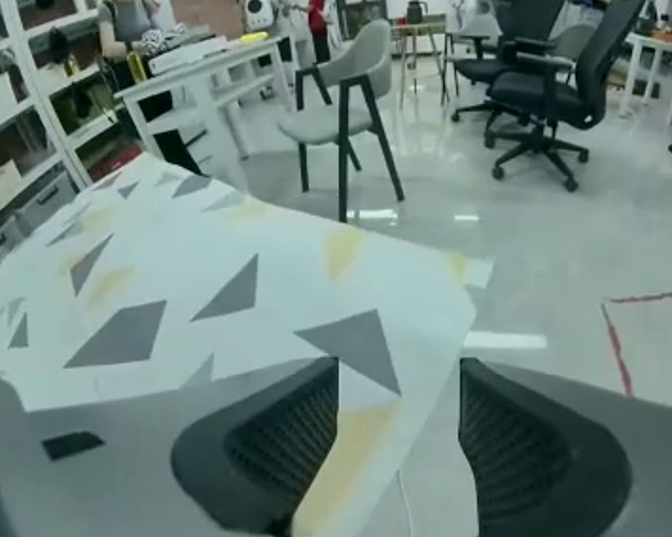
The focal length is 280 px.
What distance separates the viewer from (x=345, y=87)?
0.83m

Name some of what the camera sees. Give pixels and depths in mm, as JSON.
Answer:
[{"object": "shiny grey floor", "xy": [583, 233], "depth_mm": 875}]

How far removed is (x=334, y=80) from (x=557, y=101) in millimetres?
1019

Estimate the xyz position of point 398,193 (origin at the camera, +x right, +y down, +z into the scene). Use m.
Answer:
(0.278, -0.337, 1.240)

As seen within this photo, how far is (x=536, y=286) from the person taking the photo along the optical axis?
819 mm

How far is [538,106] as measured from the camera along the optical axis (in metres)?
0.89

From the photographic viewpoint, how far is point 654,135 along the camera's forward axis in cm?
112.9

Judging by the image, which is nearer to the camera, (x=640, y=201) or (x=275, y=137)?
(x=640, y=201)

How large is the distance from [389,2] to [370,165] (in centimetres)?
415.9

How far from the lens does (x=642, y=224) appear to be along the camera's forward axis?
2.603ft

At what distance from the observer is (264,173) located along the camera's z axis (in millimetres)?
1803

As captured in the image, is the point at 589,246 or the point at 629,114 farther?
the point at 629,114

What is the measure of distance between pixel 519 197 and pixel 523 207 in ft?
0.24

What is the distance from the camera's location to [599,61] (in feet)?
2.10

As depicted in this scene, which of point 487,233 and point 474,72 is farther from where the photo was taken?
point 474,72

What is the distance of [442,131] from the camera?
1.65 metres

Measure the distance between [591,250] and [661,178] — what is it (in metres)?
0.91

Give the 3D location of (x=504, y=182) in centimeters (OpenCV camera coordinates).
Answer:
(81.1, -40.6, 118.1)
